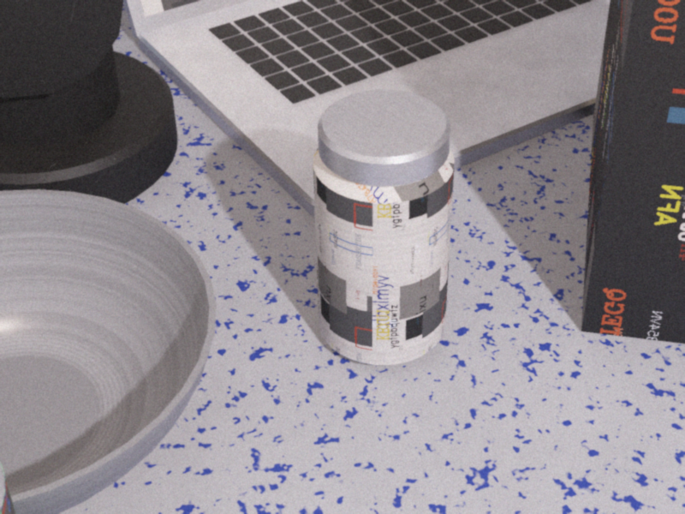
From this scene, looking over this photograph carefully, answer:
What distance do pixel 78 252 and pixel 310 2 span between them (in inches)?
12.44

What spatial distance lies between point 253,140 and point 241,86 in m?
0.06

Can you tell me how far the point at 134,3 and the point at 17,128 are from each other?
0.18 meters

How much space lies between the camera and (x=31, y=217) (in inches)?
22.45

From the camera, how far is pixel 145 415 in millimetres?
515

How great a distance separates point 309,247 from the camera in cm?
62.6

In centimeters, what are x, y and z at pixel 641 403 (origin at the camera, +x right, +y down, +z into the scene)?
(13.6, 6.6, 53.6)

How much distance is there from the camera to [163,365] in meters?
0.53

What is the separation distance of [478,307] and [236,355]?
123 mm

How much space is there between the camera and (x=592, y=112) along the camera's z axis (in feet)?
2.35

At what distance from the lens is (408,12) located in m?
0.80

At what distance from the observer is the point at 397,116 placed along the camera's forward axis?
503 millimetres

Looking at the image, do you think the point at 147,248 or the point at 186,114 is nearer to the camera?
the point at 147,248

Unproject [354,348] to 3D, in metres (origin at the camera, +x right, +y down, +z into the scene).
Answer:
(0.006, 0.042, 0.546)

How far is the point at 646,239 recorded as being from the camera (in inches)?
20.86

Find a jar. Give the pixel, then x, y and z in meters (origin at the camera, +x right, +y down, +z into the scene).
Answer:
[383,224], at (0.017, -0.014, 0.496)

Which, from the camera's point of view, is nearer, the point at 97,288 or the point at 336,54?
the point at 97,288

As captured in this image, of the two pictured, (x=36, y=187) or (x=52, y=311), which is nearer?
(x=52, y=311)
